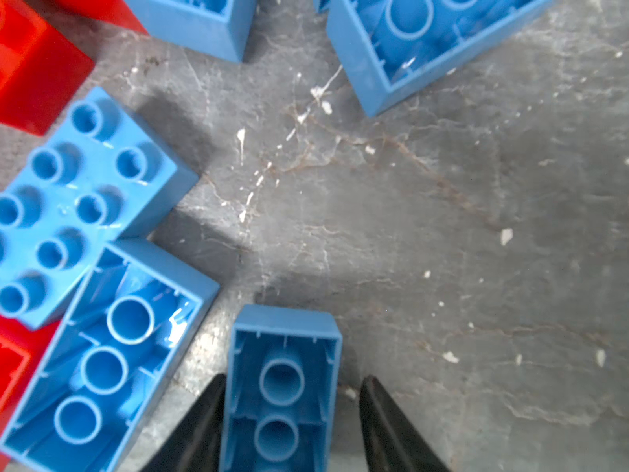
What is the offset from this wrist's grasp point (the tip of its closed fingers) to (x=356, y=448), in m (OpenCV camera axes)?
(0.023, 0.026, 0.009)

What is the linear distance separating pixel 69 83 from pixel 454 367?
0.168 m

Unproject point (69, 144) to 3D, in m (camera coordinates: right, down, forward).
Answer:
(-0.072, -0.025, 0.073)

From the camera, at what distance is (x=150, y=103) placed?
9.0 centimetres

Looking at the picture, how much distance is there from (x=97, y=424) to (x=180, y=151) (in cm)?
8.5

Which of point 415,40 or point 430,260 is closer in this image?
point 415,40

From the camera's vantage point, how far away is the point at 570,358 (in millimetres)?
108

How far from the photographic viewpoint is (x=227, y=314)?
9.6 centimetres

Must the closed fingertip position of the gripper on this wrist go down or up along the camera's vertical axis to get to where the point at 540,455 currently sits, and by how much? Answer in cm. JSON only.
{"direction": "down", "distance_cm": 3.0}

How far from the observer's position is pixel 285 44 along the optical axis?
3.66 inches

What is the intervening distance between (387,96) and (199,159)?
2.56 inches

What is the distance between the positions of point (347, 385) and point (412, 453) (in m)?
0.041

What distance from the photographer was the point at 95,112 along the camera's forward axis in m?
0.072

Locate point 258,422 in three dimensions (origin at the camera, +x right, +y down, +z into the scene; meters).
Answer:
(-0.016, 0.050, 0.076)

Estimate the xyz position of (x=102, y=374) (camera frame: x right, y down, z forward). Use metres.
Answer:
(-0.067, 0.041, 0.079)

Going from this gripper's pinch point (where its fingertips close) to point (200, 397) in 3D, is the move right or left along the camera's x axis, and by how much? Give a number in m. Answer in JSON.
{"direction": "left", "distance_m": 0.028}

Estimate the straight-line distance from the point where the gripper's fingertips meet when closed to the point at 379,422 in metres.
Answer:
0.032

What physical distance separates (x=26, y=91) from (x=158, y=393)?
98 mm

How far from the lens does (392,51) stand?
0.080 metres

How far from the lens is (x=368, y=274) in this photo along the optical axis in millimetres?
100

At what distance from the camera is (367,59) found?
7.5 centimetres

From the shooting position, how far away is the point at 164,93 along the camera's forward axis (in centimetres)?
9.0

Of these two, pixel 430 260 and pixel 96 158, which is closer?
pixel 96 158

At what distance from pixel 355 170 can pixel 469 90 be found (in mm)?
49
